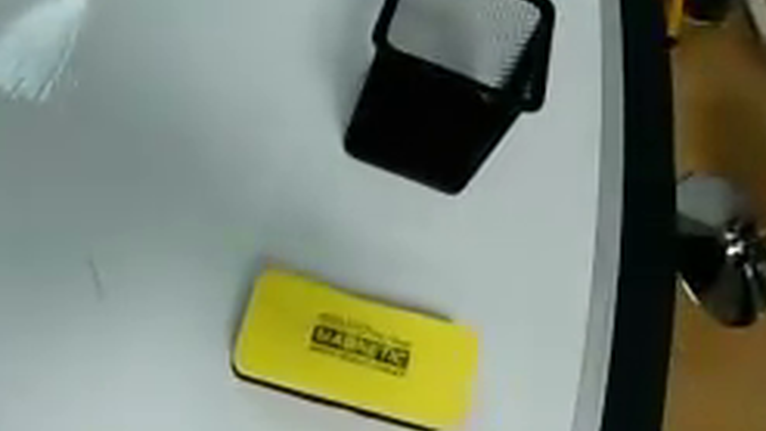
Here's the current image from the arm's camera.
Query: if the fingers only open to 1 inch, is the yellow eraser narrow enough for them? (Y/N)
Result: N
Query: The basket @ <460, 35> stays where it is. Does the yellow eraser need to move up or down in the image to get there?
Result: up
Query: For the yellow eraser, the stationary target, which direction must the basket @ <460, 35> be moved horizontally in the image?
Result: left
